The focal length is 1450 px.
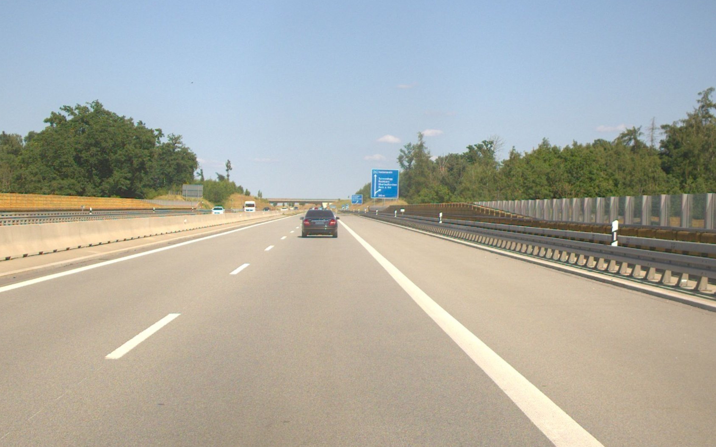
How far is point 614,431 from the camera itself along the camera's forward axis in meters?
9.77

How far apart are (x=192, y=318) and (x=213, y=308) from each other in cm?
192

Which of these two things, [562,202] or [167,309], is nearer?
[167,309]

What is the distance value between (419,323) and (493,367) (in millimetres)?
5046

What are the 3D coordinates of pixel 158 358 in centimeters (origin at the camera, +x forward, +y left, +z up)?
(1421, 196, -132)

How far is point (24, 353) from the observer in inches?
568

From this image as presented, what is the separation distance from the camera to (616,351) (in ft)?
49.8

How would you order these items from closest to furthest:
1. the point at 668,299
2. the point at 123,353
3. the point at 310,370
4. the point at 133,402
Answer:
the point at 133,402
the point at 310,370
the point at 123,353
the point at 668,299

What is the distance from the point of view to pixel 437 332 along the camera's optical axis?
57.2 ft

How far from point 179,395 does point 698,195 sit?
2176 cm

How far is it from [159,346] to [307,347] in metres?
1.56

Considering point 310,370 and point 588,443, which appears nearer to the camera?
point 588,443

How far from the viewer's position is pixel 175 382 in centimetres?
1240

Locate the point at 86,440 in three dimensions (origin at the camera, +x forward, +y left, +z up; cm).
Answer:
(925, 174, -138)

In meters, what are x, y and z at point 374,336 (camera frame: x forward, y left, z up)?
(16.64, -0.19, -1.29)

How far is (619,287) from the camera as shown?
26735 millimetres

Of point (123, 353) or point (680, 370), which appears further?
point (123, 353)

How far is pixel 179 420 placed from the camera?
33.5 feet

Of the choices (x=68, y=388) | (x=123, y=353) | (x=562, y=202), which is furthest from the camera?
(x=562, y=202)

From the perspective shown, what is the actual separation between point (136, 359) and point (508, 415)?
488 centimetres

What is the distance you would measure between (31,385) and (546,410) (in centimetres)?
428

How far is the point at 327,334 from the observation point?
17.0 meters

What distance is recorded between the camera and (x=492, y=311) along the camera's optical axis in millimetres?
20736
